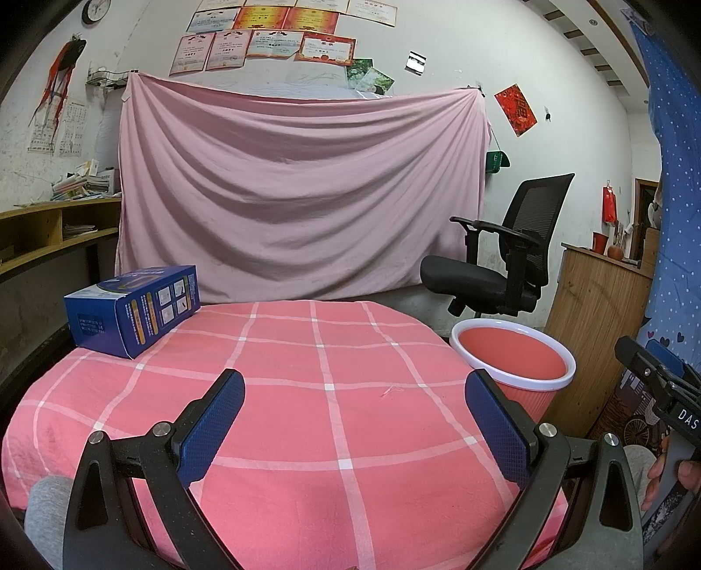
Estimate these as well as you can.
### What's the distance between the blue cardboard box at x=131, y=316 and the pink checked cloth at x=306, y=416? Round it.
23 centimeters

### Checking: how far is the pink sheet at x=298, y=197 from my camera right now? Round it.
108 centimeters

### Q: distance between point x=277, y=472 and the tiny pale scrap at x=391, y=390? Round it.
15 centimeters

### Is the separation between the blue cardboard box at x=131, y=316 and the camera under 10 centimeters?
no

